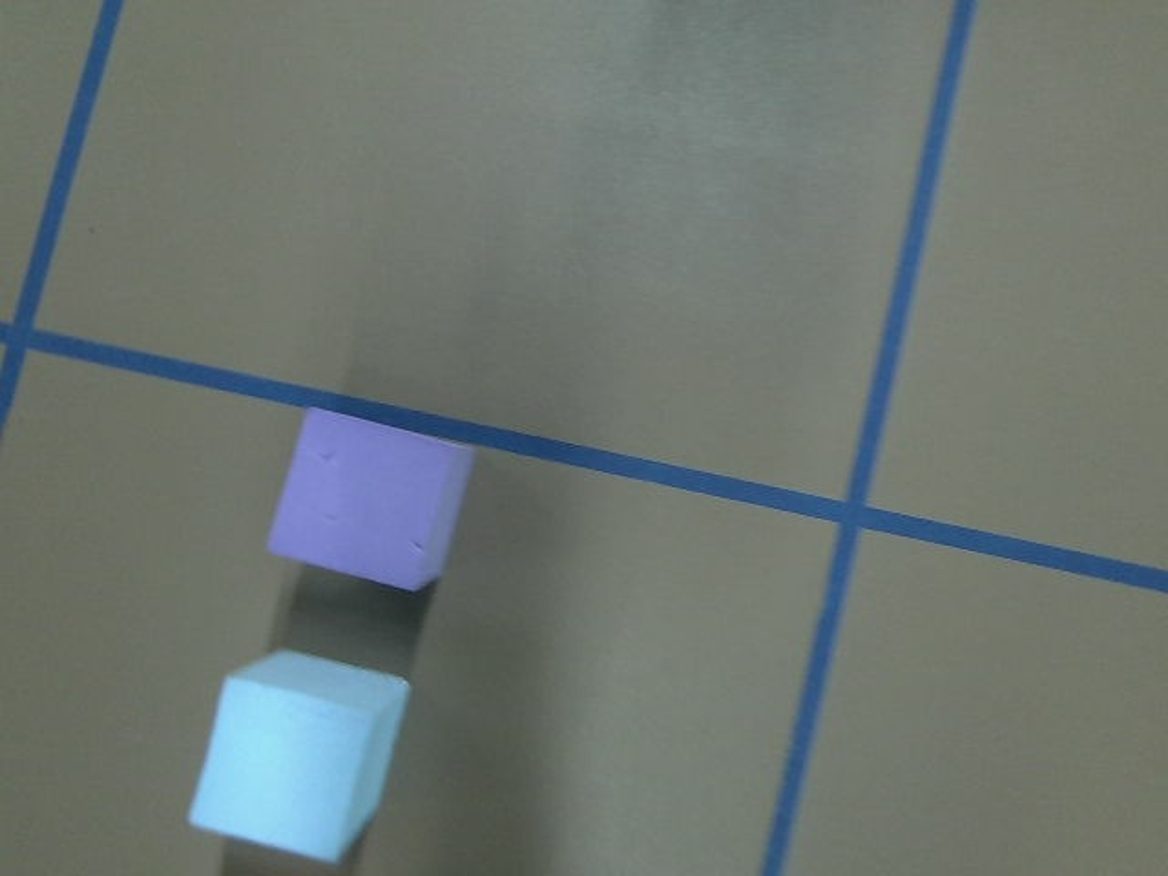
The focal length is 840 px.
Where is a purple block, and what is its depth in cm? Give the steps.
Pixel: (371, 500)
Endpoints: (287, 477), (454, 523)
Span in the image = sqrt((454 - 287)**2 + (523 - 477)**2) = 173 px
Actual span ~ 6.5 cm
Distance = focal length * actual span / span in the image = 840 * 6.5 / 173 = 31.6 cm
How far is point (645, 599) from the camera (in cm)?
37.1
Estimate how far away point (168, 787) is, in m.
0.369
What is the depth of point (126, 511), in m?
0.379
